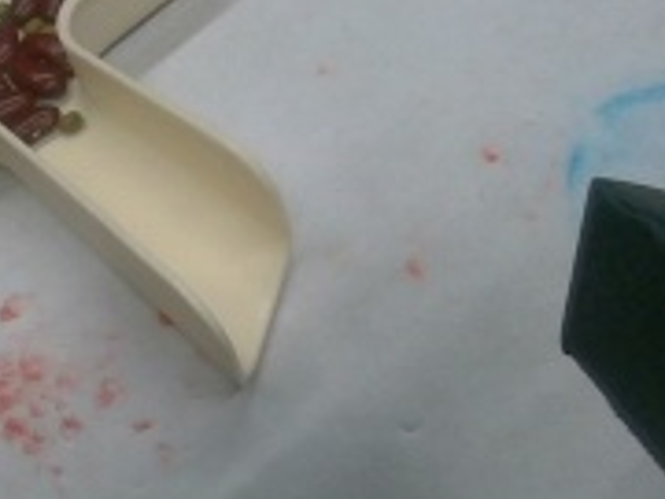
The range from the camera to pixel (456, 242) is 0.150 m.
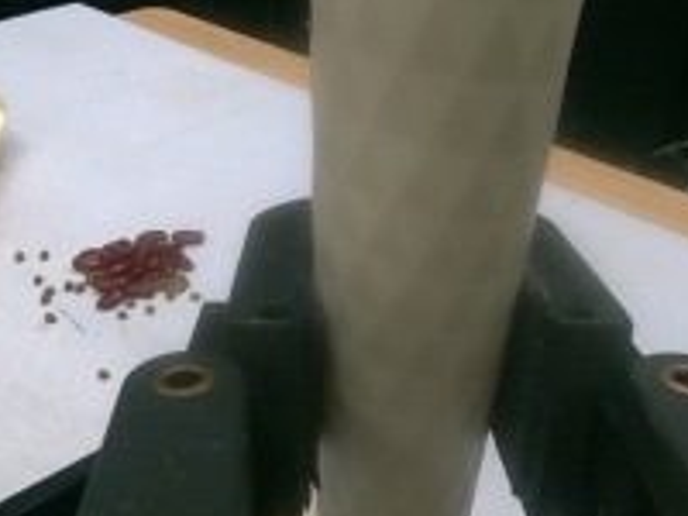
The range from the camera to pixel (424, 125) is 0.067 m.
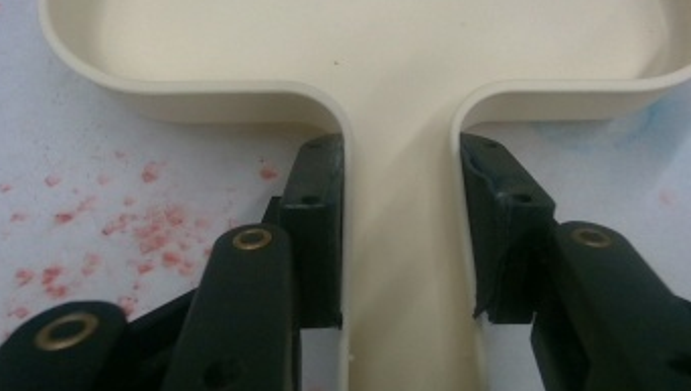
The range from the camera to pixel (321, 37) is 0.119 m.
